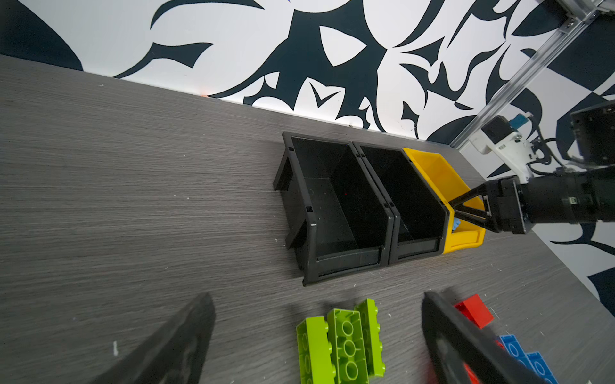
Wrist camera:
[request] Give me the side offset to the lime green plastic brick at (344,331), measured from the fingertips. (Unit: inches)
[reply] Right by 1.3 in
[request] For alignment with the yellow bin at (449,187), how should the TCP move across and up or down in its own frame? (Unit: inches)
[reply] Right by 10.8 in, down by 4.4 in
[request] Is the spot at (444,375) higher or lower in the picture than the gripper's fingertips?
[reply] Lower
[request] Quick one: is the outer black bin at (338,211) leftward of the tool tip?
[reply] No
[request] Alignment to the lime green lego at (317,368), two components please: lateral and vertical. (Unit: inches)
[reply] Right by 0.1 in, down by 4.9 in
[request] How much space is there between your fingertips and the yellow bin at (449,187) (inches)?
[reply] Roughly 17.2 in
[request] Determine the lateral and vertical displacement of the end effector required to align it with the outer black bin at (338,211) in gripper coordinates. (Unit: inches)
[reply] Right by 1.6 in, down by 4.3 in
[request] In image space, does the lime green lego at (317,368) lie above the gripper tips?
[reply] No
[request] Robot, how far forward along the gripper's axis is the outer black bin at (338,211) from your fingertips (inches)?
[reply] Roughly 9.3 in
